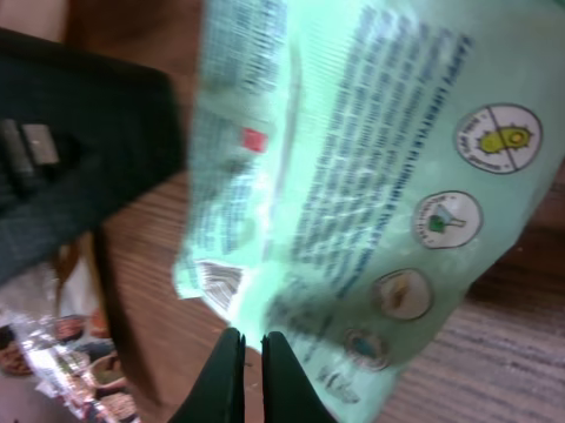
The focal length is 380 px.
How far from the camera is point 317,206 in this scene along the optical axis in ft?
0.272

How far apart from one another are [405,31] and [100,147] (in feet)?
0.170

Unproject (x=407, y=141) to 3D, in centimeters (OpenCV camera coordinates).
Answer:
(2.3, -1.3, 7.0)

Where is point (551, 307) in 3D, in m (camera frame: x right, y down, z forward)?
(0.059, 0.021, 0.086)

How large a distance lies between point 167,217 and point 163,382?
3.81 inches

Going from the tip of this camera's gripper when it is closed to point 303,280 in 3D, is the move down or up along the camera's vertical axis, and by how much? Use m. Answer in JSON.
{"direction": "up", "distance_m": 0.018}

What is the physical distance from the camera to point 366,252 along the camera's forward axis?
8.3cm

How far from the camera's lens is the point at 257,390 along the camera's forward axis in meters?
0.152

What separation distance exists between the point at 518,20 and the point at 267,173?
0.051 m

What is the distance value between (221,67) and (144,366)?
17.9 centimetres

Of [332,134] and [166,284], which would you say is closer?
[332,134]

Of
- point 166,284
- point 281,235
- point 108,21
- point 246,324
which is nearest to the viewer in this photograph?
point 281,235

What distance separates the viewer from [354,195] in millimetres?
78

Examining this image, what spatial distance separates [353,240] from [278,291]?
2.7 centimetres

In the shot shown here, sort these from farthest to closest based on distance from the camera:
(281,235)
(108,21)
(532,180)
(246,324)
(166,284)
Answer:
(166,284) → (108,21) → (246,324) → (281,235) → (532,180)

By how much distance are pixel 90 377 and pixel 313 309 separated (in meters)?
0.149

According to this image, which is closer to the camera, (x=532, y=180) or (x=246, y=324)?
(x=532, y=180)

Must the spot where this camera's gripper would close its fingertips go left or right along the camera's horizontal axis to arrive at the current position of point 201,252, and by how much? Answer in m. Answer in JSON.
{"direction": "left", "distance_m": 0.018}

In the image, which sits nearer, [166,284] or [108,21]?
[108,21]

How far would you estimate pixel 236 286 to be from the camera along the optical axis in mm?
107

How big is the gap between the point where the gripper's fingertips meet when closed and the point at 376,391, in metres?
0.031

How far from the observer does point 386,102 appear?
68 mm

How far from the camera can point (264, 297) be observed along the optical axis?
0.333 feet

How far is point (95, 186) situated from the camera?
6.1cm

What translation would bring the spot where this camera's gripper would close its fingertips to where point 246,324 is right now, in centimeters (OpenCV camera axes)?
(-0.6, -0.1, 1.7)

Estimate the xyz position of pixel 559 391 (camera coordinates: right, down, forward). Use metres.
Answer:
(0.063, 0.041, 0.090)

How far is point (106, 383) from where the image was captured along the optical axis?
0.188 meters
